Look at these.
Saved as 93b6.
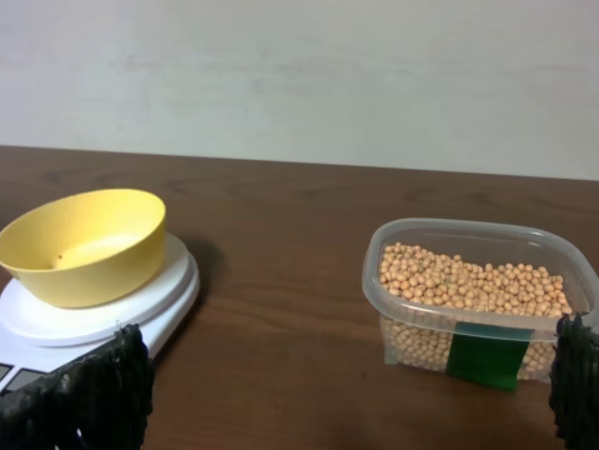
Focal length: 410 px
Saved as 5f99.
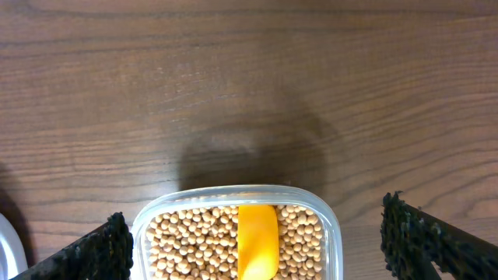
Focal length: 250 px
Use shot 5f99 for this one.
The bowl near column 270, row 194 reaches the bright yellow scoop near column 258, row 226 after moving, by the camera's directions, 0.008 m left, 0.025 m down and 0.004 m forward.
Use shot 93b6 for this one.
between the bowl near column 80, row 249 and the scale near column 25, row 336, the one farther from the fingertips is the bowl.
